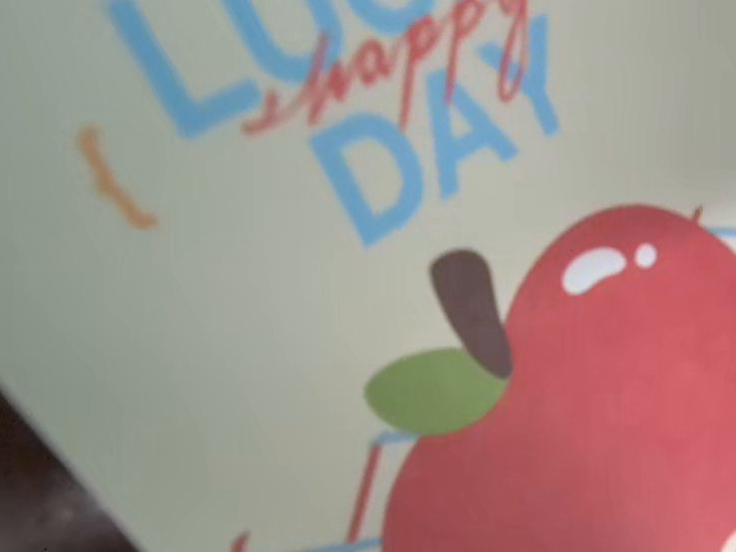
[INFO] sensor-to-point (718, 464) distance: 3.1 in
[INFO] range to point (48, 163): 2.7 in
[INFO] point (295, 98) depth estimate: 2.8 in
[INFO] camera depth of point (461, 408): 2.9 in
[INFO] range point (395, 359) to point (718, 464): 1.8 in
[INFO] Distance (point (295, 98), point (48, 163)): 0.8 in
[INFO] point (395, 359) camera range: 2.9 in
